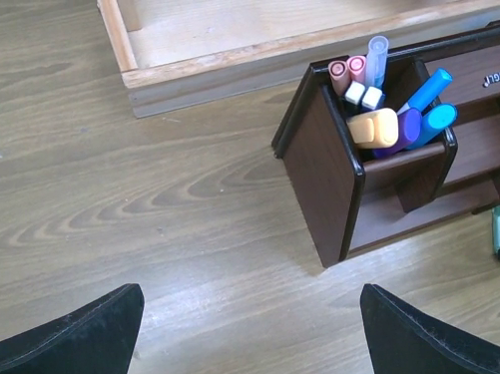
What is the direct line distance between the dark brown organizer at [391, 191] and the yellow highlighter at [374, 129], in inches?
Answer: 5.0 in or so.
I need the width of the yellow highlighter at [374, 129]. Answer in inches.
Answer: Best guess: 1.2 in.
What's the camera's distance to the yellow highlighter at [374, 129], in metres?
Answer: The yellow highlighter at [374, 129] sits about 0.242 m away.
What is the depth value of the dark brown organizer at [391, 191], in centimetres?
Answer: Approximately 35.8 cm.
